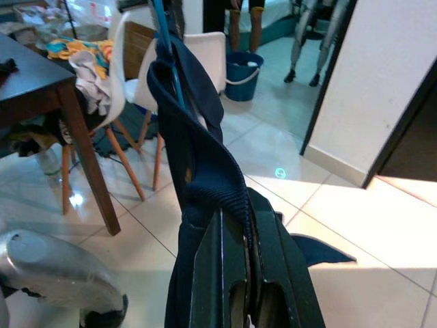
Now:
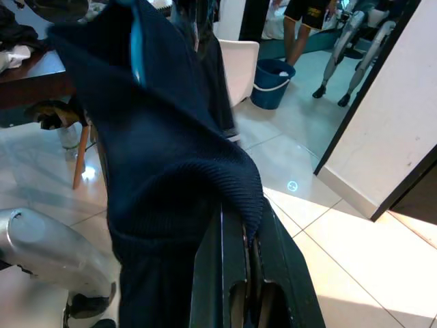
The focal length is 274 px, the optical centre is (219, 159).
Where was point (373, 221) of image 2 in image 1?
[364, 188]
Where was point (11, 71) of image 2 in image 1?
out of view
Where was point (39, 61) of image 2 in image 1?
[4, 84]
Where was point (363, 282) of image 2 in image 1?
[366, 247]
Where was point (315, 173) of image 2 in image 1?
[301, 154]
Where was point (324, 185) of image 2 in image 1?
[312, 163]
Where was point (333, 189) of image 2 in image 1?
[321, 166]
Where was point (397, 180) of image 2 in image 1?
[379, 145]
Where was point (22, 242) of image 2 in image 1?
[25, 263]
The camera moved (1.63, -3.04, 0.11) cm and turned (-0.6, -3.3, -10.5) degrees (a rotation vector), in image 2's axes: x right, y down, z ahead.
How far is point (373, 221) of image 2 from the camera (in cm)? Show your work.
In image 1: (364, 188)
Lens distortion: small
Corrected for the turn = (364, 188) rotated by (0.6, 3.3, 10.5) degrees = (377, 214)
Disparity in y = 214 - 221 = -7 px, too small to triangulate
Depth by eye ≈ 121.9 cm
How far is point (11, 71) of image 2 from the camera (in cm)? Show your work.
In image 1: out of view, so can't triangulate
Depth by eye ≈ 65.6 cm
